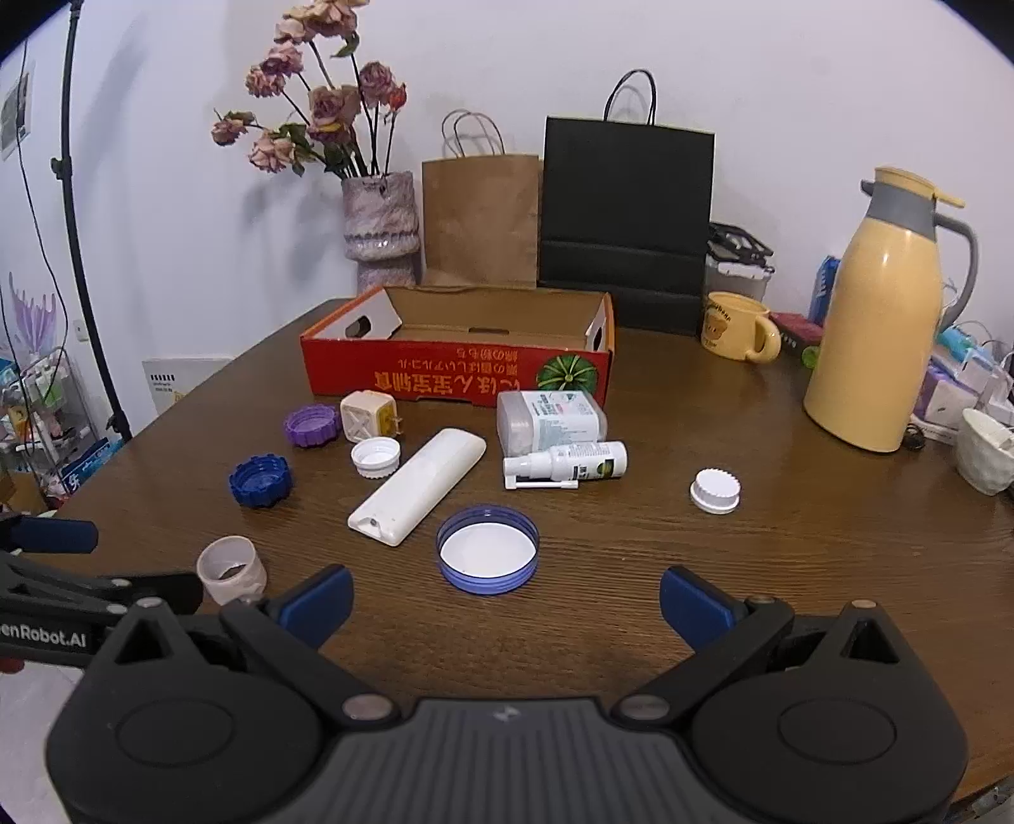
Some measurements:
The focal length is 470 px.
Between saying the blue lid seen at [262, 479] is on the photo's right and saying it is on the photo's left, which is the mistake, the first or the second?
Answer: the first
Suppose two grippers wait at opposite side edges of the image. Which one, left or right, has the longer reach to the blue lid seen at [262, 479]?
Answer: right
